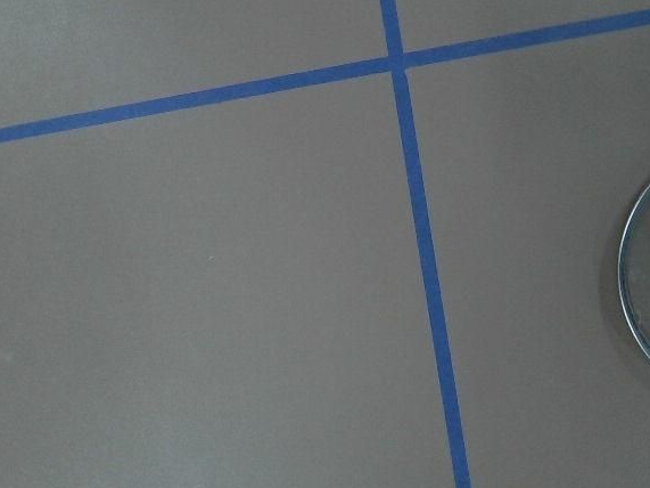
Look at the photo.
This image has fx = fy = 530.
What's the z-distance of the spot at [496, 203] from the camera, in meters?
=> 0.349 meters, roughly.
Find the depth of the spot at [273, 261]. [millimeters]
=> Looks like 362 millimeters.
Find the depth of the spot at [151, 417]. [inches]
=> Roughly 14.7 inches from the viewpoint.
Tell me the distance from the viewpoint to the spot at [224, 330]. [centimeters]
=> 36.7 centimeters or so.
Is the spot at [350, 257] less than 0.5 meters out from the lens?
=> yes
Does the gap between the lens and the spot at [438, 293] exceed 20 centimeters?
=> yes
